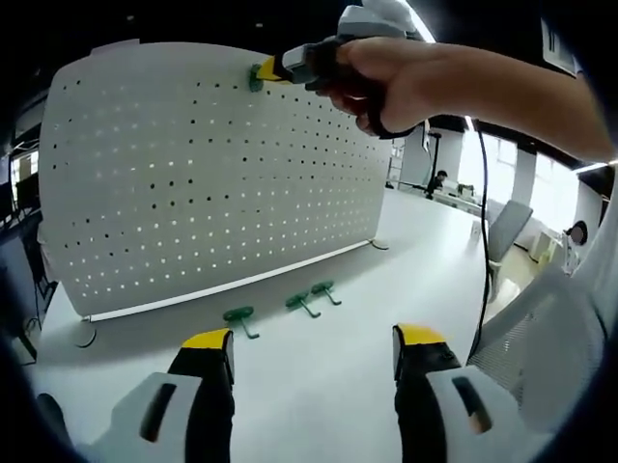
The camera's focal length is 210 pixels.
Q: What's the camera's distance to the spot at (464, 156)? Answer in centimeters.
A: 406.9 cm
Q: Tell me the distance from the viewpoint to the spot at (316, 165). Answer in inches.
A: 13.7 in
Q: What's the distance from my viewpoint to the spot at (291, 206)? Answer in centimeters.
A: 34.5 cm
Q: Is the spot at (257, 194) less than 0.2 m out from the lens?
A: nope
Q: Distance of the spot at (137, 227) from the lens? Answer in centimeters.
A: 18.9 cm
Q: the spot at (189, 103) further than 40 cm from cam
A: nope
